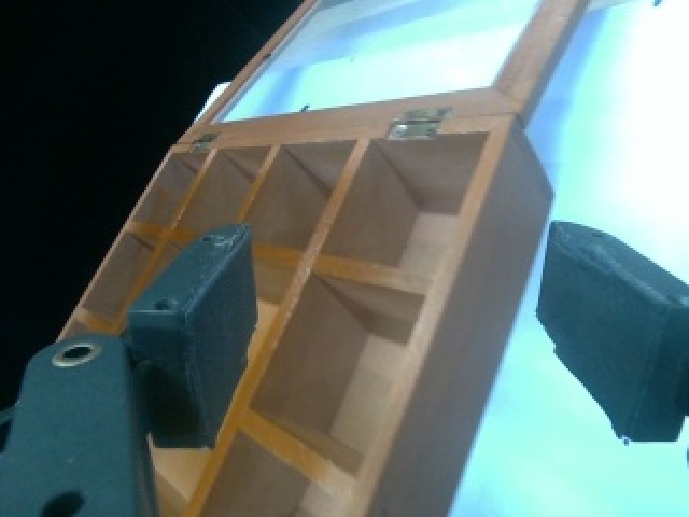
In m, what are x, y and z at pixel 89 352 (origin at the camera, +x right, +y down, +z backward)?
(-0.039, 0.014, -0.073)

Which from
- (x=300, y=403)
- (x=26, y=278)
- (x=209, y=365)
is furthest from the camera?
(x=26, y=278)

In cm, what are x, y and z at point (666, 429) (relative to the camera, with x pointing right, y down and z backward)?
(5.4, 2.9, -7.6)

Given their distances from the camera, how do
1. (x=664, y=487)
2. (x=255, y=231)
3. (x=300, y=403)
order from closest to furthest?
(x=664, y=487)
(x=300, y=403)
(x=255, y=231)

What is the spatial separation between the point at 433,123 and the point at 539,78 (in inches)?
1.64

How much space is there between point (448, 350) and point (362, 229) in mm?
76

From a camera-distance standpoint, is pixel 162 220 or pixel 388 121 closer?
pixel 388 121

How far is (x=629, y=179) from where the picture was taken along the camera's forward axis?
17.8 centimetres

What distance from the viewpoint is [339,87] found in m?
0.341

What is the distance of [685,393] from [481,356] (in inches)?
3.67

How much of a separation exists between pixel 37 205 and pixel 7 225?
0.061 metres

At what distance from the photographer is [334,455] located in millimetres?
147

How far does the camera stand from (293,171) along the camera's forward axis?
25.3cm

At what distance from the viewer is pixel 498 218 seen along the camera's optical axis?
159 mm

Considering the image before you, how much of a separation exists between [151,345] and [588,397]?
14.0 cm

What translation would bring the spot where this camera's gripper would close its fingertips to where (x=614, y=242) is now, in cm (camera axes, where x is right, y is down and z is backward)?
(3.9, -1.2, 2.2)

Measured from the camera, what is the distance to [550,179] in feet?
0.653

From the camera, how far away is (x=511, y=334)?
17.7 cm

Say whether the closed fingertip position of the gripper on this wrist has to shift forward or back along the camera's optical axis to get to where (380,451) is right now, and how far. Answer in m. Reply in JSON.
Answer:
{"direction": "forward", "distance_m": 0.019}

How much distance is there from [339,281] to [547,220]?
0.091 m

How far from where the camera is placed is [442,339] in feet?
0.467

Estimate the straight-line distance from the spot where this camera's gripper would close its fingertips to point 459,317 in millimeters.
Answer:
45

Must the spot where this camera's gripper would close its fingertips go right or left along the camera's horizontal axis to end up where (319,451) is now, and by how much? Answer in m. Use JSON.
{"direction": "left", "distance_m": 0.022}

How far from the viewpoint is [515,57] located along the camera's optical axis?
0.184 metres

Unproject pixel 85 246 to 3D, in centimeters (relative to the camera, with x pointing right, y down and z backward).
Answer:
(-54.1, -2.5, -99.5)

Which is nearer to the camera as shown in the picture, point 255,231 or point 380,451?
point 380,451

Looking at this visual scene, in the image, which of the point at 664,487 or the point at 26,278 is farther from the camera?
the point at 26,278
